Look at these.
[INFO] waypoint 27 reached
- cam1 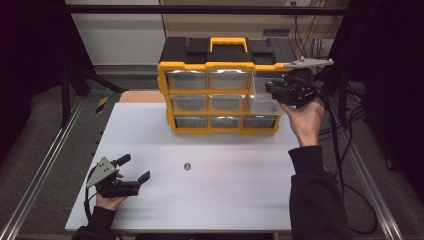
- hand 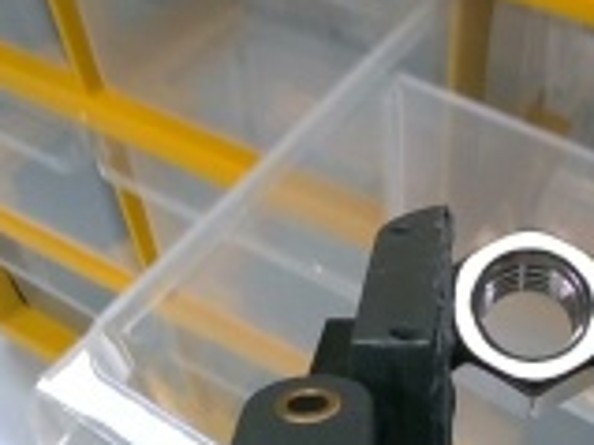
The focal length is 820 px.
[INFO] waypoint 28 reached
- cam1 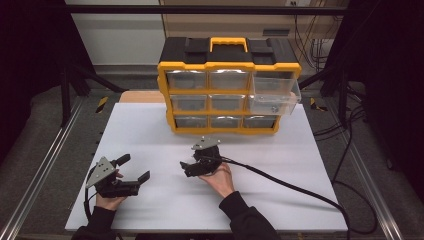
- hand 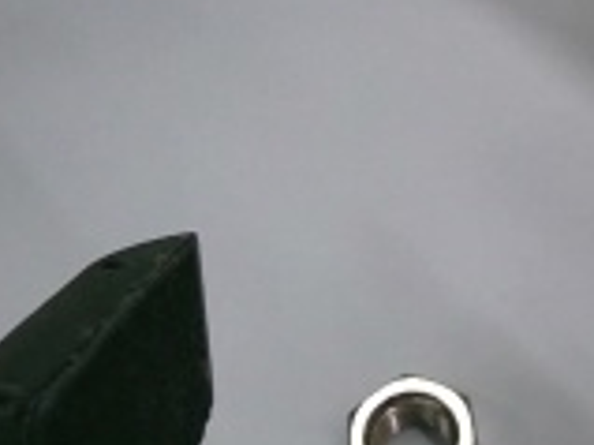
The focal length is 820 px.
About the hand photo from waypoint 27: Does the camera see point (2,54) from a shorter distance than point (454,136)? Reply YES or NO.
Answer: NO
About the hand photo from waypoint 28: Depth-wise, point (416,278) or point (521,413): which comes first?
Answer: point (521,413)
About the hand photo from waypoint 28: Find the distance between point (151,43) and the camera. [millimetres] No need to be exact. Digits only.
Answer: 219
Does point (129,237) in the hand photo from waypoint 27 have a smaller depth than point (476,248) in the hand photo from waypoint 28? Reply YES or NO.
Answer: NO
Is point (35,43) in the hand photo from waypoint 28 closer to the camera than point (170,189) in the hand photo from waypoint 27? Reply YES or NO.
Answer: YES
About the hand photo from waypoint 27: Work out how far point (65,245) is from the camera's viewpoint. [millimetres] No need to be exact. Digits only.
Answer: 351
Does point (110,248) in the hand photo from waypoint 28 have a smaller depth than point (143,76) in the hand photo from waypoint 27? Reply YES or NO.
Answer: YES
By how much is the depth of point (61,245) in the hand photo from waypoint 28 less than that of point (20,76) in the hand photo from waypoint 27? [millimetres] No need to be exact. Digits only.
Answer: 91
